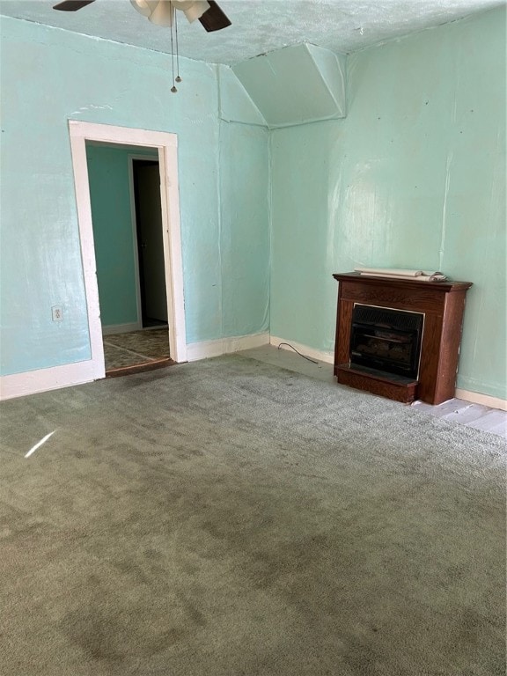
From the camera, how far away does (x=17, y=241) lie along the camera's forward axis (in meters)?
3.47

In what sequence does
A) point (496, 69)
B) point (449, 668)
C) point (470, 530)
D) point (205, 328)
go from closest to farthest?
1. point (449, 668)
2. point (470, 530)
3. point (496, 69)
4. point (205, 328)

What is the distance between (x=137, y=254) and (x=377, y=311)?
326 cm

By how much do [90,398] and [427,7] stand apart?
3.44 meters

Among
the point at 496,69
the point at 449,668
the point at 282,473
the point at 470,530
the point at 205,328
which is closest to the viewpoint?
the point at 449,668

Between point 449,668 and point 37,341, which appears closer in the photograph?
point 449,668

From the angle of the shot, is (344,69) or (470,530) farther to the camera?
(344,69)

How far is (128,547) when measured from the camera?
6.42 feet

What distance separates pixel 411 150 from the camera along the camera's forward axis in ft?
12.0

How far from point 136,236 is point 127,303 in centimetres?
81

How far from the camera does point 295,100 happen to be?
4.18 meters

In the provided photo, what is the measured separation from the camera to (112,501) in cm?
228

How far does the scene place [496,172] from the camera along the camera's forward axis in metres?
3.18

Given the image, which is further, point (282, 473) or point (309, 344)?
point (309, 344)

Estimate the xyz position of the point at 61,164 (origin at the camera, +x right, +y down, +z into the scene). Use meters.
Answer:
(-1.42, -1.28, 3.59)

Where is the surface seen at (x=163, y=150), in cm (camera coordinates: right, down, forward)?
(-77, -160, 412)

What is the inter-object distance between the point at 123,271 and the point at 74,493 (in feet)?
12.5

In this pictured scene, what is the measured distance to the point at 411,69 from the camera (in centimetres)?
355

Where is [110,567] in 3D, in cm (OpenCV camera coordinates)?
(-55, 87, 185)

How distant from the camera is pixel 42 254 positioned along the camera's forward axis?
3604 mm

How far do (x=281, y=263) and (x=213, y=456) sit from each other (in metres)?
2.69

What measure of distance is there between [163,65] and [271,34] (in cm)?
99

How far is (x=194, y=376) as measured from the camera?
412cm
